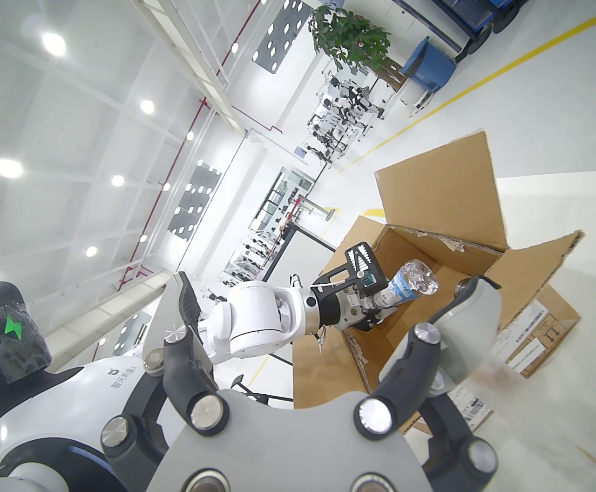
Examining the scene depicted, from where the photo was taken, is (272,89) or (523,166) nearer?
(523,166)

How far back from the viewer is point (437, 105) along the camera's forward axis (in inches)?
98.31

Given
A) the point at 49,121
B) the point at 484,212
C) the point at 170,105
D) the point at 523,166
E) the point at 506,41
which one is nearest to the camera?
the point at 484,212

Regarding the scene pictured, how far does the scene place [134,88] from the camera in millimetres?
3229

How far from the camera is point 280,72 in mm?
4622

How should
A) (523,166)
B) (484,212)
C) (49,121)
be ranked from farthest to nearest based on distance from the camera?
1. (49,121)
2. (523,166)
3. (484,212)

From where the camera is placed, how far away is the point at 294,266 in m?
1.16

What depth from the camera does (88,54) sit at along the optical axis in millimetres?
2455

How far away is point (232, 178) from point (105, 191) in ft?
8.01

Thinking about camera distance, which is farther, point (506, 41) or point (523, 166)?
point (506, 41)

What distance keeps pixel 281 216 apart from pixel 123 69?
358.6 cm

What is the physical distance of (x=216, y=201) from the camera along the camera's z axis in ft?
17.68

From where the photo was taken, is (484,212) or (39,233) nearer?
(484,212)

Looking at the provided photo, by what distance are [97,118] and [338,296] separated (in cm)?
431.9

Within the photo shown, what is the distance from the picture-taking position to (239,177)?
5.28 metres

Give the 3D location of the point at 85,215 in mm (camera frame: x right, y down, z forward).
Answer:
(-3350, -563, 3561)

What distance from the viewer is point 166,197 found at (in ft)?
16.94

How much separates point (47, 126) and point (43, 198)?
964 millimetres

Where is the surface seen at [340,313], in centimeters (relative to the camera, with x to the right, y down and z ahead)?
(7.7, 10.2, 35.0)

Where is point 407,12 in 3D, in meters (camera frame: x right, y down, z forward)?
(1.330, -2.699, 2.276)

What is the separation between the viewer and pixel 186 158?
5.05m

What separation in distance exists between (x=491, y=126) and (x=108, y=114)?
4555 mm

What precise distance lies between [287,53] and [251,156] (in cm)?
227.3
